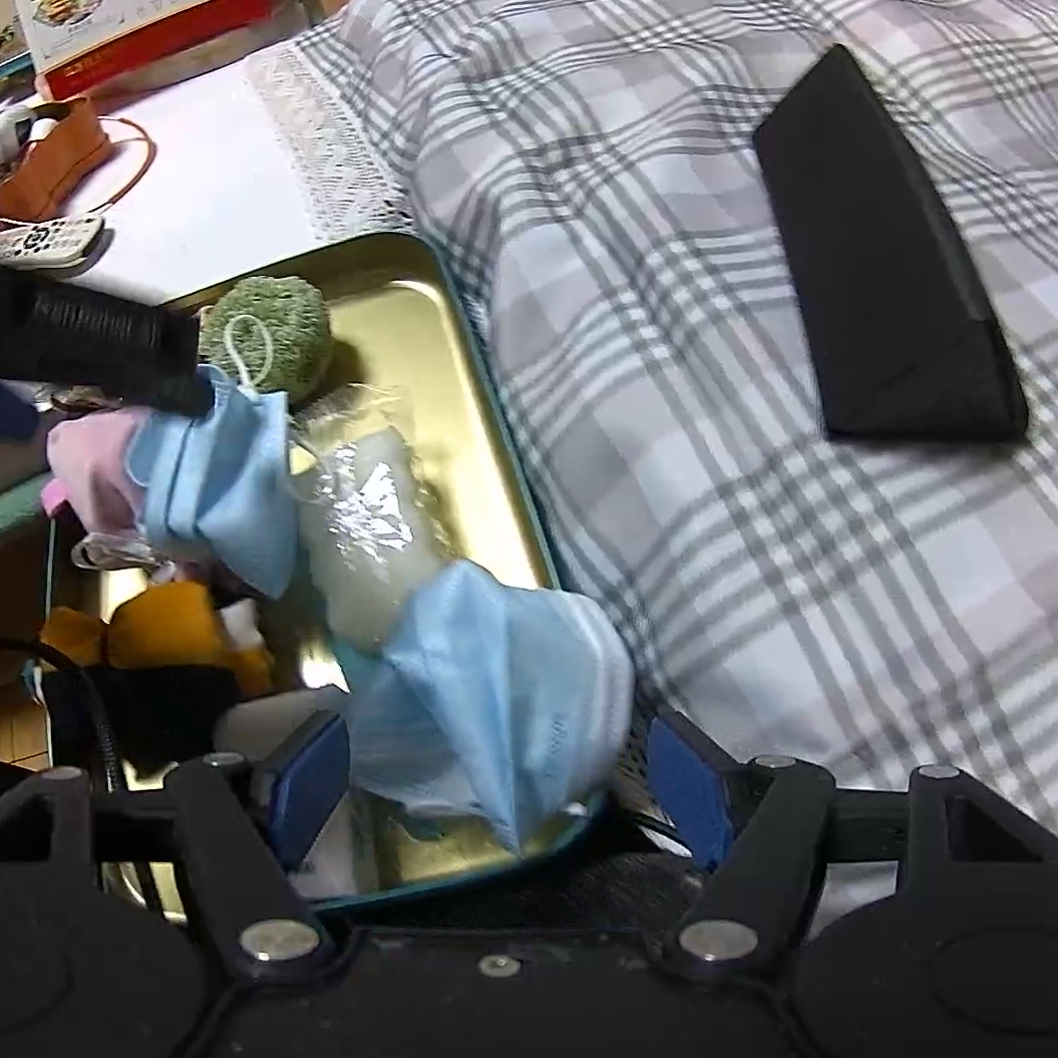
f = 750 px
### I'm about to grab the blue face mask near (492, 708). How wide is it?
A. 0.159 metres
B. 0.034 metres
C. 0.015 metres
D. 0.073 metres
D. 0.073 metres

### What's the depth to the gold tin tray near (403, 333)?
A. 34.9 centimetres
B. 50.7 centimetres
A. 34.9 centimetres

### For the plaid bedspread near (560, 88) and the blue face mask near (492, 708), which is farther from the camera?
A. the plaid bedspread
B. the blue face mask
A. the plaid bedspread

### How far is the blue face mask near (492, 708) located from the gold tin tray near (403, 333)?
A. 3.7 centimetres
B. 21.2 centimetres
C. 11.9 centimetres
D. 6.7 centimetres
B. 21.2 centimetres

